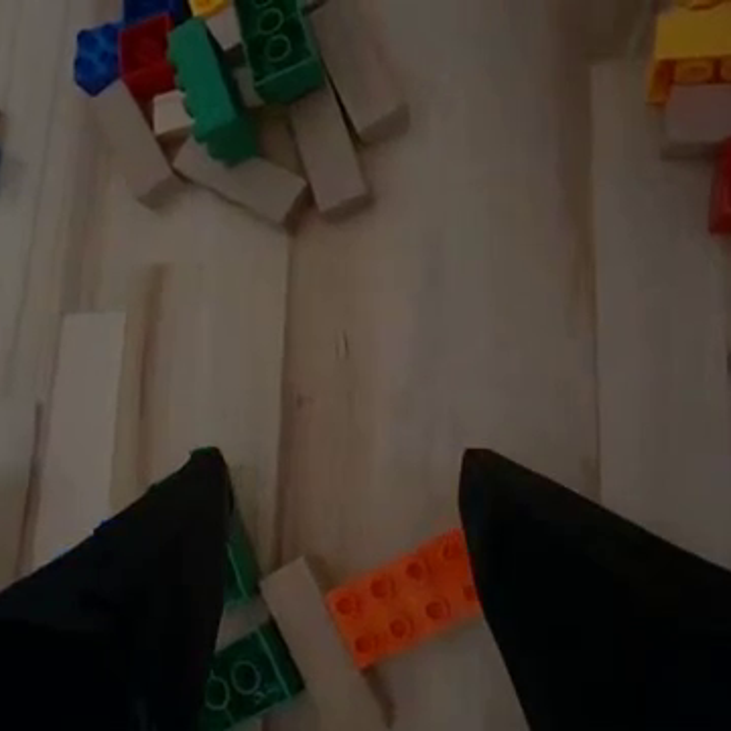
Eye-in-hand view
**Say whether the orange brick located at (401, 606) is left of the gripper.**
No.

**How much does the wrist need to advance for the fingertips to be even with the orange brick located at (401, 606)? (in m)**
0.118 m.

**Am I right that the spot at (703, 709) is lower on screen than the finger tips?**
Yes.

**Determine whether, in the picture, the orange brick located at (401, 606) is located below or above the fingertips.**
Below.

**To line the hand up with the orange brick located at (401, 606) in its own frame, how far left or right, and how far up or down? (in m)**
Right 0.033 m, then down 0.122 m.

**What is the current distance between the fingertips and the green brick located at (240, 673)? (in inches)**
8.0 in.

